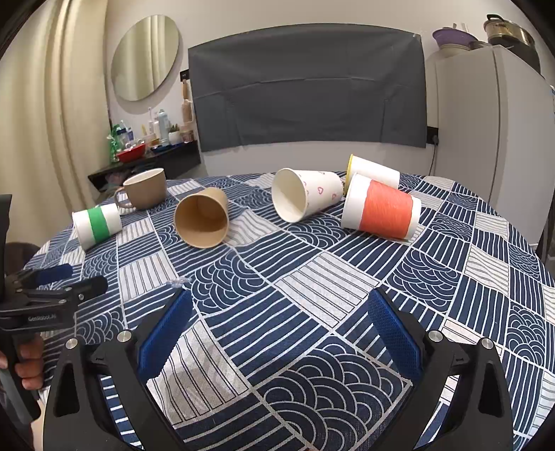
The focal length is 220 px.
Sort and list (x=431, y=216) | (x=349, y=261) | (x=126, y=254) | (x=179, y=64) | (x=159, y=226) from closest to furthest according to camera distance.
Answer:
(x=349, y=261)
(x=126, y=254)
(x=431, y=216)
(x=159, y=226)
(x=179, y=64)

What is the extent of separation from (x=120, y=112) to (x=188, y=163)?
0.701m

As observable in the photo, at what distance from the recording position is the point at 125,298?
0.612 feet

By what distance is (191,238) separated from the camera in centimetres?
26.9

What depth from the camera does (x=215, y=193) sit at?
276 millimetres

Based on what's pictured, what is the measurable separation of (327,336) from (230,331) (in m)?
0.076

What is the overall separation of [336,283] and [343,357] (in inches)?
3.05

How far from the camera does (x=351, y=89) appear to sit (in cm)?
79.1

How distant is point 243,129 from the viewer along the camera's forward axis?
97.6 cm

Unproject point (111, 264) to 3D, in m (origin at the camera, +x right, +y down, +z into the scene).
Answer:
(-0.239, 0.055, 0.243)

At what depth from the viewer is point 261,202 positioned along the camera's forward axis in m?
0.377

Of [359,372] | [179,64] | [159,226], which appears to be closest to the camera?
[359,372]

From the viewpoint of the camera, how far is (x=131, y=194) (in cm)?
37.6

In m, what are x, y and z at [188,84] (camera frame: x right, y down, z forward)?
(-0.469, -0.743, 0.899)

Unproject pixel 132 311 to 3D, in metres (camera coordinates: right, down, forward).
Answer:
(-0.147, 0.086, 0.172)

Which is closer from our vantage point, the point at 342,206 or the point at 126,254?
the point at 126,254

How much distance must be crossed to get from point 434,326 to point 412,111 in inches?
40.50

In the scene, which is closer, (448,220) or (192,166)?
(448,220)

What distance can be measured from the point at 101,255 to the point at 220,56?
1.026 metres

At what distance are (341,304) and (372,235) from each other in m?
0.122

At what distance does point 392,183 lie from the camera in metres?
0.315

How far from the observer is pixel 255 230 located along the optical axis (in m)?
0.292
